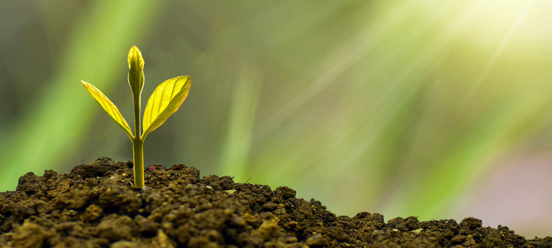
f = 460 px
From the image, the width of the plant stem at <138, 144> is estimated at 5 mm.
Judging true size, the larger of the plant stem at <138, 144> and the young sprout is the young sprout.
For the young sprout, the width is 49 mm.
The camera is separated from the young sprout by 238 mm.
